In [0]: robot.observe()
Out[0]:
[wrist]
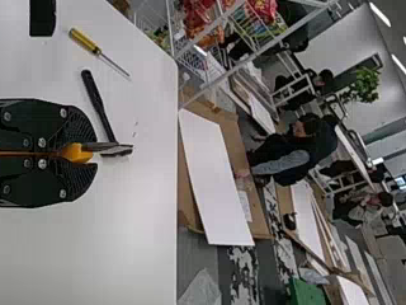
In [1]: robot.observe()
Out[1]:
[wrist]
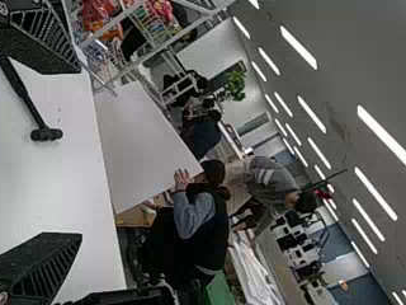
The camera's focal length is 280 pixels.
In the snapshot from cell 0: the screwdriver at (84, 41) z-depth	0.62 m
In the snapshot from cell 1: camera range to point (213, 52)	7.91 m
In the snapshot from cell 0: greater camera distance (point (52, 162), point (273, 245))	point (273, 245)
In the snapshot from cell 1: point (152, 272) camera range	1.76 m
